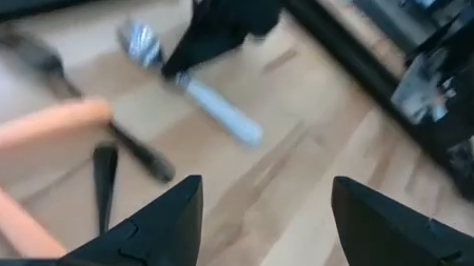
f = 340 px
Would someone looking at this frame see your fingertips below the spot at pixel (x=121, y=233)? no
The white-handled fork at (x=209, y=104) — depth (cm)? 32.3 centimeters
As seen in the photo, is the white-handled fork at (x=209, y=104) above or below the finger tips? above
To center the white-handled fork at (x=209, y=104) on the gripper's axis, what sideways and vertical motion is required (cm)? left: 3.8 centimeters; down: 3.2 centimeters
